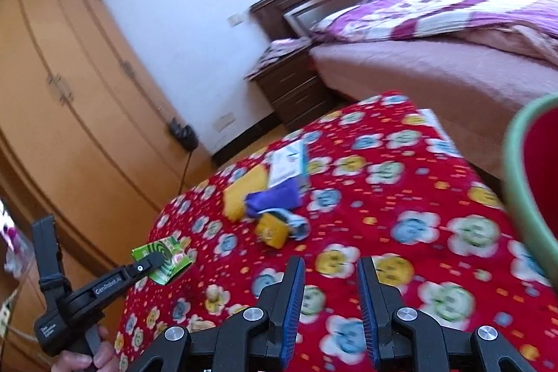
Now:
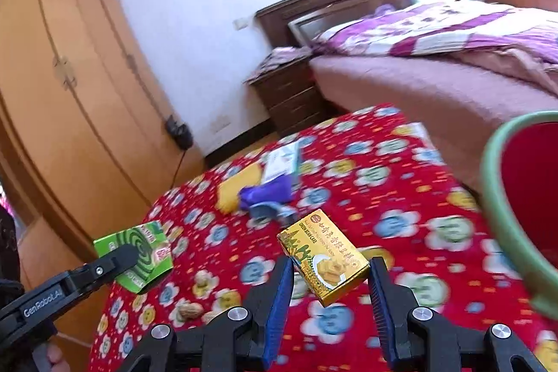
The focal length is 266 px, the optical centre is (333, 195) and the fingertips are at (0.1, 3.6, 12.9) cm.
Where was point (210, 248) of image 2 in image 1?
[220, 260]
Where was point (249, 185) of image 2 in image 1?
[254, 190]
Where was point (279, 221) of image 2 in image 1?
[289, 230]
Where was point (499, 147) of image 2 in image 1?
[521, 134]
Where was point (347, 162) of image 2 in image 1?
[356, 159]
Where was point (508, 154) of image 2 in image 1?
[531, 141]
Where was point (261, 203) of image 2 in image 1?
[268, 210]
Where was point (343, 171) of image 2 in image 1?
[353, 168]
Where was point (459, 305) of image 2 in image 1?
[486, 318]
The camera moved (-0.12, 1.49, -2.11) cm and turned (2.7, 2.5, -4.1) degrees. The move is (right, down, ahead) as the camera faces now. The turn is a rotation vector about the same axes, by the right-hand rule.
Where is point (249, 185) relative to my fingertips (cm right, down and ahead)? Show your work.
Match in image 1: (254, 190)
Lens distortion: small
Corrected for the turn = (254, 190) rotated by (-2.7, -2.5, 4.1) degrees = (241, 196)
Disparity in y = 196 - 185 = 11 px
Pixels from centre = 196 - 195 = 1 px
Depth = (focal length × move down - pixels from centre × move ahead) / disparity = (266 × 1.49 - 1 × (-2.11)) / 11 = (396.34 - (-2.11)) / 11 = 398.45 / 11 = 36.2 cm
Right of the camera ≈ -11.9 cm
Down from the camera ≈ -1.4 cm
Offset = (right, down, depth) - fingertips = (-11.9, -1.4, 36.2) - (0.1, 3.6, 12.9) = (-12.0, -5.0, 23.3) cm
If I closed now, would that point be between the fingertips? no
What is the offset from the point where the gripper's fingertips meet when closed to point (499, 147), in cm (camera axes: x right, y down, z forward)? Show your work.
Match in image 1: (521, 134)
Lens distortion: too large to triangulate
Estimated depth ≈ 21.4 cm
Right of the camera ≈ 15.9 cm
Down from the camera ≈ -4.5 cm
Offset = (right, down, depth) - fingertips = (15.9, -4.5, 21.4) - (0.1, 3.6, 12.9) = (15.8, -8.1, 8.5) cm
If I closed now, would that point be between the fingertips? no
